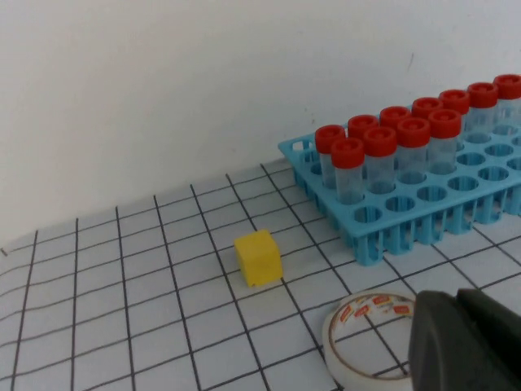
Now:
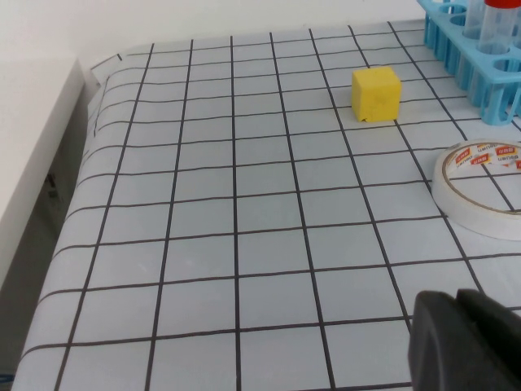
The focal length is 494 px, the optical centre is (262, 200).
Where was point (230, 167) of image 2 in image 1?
[129, 376]
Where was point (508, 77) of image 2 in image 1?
[368, 229]
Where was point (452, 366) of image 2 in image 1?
on the gripper
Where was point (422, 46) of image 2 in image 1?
[295, 186]
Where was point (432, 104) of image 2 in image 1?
[312, 252]
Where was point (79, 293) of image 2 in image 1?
out of view
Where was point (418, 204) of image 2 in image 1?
[316, 378]
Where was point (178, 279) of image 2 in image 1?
out of view
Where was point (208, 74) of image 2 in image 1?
[97, 259]
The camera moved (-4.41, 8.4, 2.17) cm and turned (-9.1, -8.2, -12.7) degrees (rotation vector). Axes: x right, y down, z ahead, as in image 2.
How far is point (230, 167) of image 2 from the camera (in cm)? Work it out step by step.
Match in image 1: (129, 376)
Lens distortion: small
With the camera's turn undone = (129, 376) rotated by (9.1, 8.2, 12.7) degrees = (181, 265)
Parallax in y = 265 - 167 = 98 px
Pixels from centre = 265 - 200 = 65 px
Depth = (focal length * move down - pixels from centre * move ahead) / parallax = (494 * 8.4 - 65 * 2.17) / 98 = (4149.6 - 141.05) / 98 = 4008.55 / 98 = 40.9 cm
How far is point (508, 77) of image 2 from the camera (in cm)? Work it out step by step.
Match in image 1: (368, 229)
Lens distortion: small
With the camera's turn undone = (368, 229) rotated by (9.1, 8.2, 12.7) degrees = (444, 182)
Parallax in y = 182 - 77 = 105 px
Pixels from centre = 182 - 200 = -18 px
Depth = (focal length * move down - pixels from centre * move ahead) / parallax = (494 * 8.4 - (-18) * 2.17) / 105 = (4149.6 - (-39.06)) / 105 = 4188.66 / 105 = 39.9 cm
